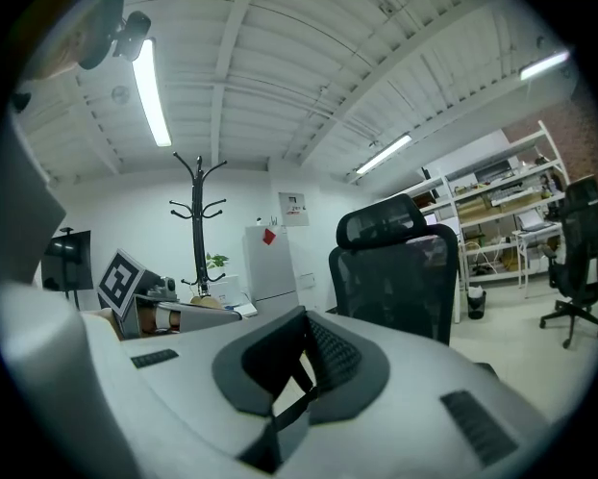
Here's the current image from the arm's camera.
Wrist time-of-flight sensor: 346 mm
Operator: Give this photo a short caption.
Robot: Fisheye view of a white-walled workspace
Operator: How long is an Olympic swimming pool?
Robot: An Olympic swimming pool is 50 metres long.
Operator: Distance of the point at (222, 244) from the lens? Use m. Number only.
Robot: 1.91
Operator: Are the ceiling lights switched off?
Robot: No, they are lit.
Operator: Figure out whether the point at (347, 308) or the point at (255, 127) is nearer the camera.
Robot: point at (347, 308)
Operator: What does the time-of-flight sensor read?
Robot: 346 mm
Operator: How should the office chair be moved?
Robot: Hold it by the backrest and roll it slowly, keeping clear of nearby furniture.
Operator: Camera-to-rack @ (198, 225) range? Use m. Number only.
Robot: 0.64
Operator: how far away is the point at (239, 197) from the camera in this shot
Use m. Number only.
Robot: 2.14
